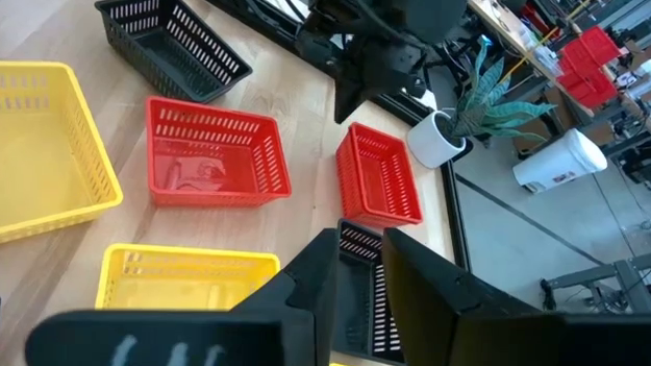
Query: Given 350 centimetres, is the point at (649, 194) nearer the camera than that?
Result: No
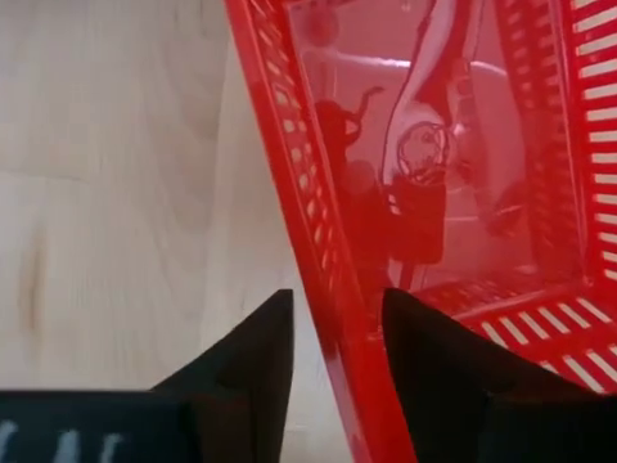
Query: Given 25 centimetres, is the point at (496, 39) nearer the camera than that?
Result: Yes
